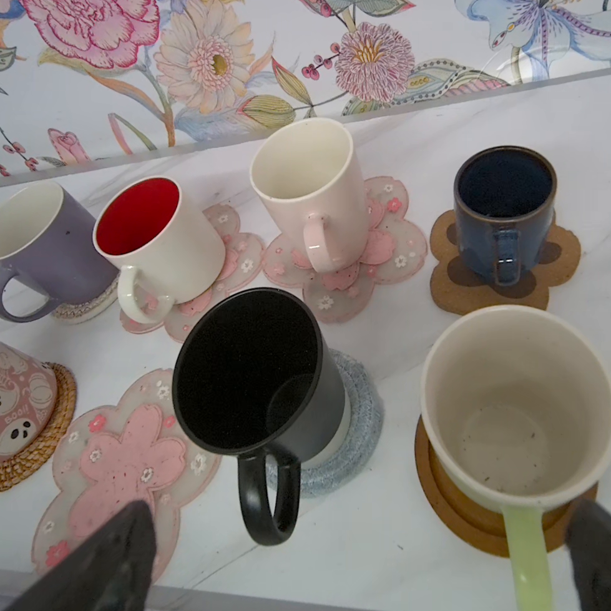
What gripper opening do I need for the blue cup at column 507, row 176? From the image, the width of the blue cup at column 507, row 176 is estimated at 60 millimetres.
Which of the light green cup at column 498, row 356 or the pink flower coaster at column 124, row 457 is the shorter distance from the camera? Between the light green cup at column 498, row 356 and the pink flower coaster at column 124, row 457, the one more in the foreground is the light green cup.
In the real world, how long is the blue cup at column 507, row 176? Judging from the image, the blue cup at column 507, row 176 is about 93 millimetres long.
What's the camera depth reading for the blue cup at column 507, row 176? The distance between the camera and the blue cup at column 507, row 176 comes out to 296 millimetres.
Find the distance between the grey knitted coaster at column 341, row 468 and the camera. The camera depth at the grey knitted coaster at column 341, row 468 is 289 millimetres.
